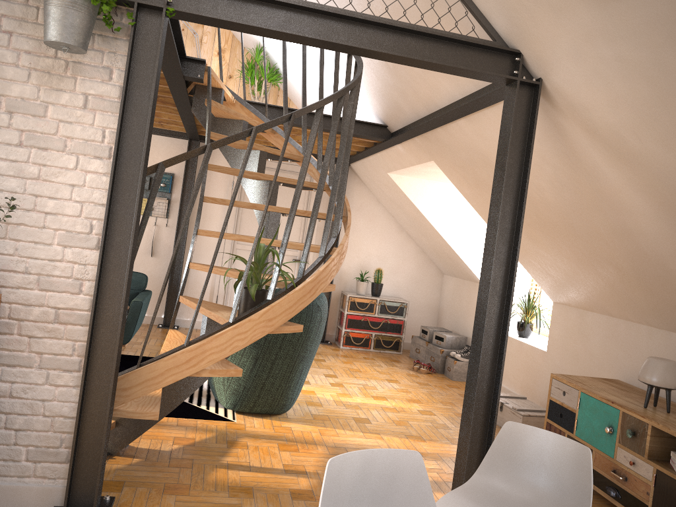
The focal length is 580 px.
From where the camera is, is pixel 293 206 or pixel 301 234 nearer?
pixel 293 206

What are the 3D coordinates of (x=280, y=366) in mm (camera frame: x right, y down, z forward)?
(-426, 1017, 4310)

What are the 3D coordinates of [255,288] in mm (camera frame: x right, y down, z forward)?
(-454, 329, 3231)

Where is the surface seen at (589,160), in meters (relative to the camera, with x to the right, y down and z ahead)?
(1.40, -0.38, 3.26)

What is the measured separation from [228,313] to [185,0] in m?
1.72

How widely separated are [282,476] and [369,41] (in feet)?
8.07

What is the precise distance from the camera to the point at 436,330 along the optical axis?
7205 mm

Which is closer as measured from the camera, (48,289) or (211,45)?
(48,289)

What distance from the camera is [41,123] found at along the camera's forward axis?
267 centimetres

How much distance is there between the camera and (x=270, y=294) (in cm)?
323

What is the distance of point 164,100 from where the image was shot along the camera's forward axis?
5.31m

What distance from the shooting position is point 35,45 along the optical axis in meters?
2.66

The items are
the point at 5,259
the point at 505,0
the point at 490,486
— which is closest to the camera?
the point at 490,486

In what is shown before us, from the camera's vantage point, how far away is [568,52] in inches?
108

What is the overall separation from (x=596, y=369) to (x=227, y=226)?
181 inches

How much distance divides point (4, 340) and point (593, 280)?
3.84m

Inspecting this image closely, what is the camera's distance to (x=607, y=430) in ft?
11.8

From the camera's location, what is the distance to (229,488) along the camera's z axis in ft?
10.3

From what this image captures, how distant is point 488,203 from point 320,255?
1.92 m

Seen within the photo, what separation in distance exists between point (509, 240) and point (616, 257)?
3.93ft

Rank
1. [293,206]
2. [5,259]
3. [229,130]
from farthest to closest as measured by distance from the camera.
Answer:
[229,130], [293,206], [5,259]

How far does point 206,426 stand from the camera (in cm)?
403

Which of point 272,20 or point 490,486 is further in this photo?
point 272,20
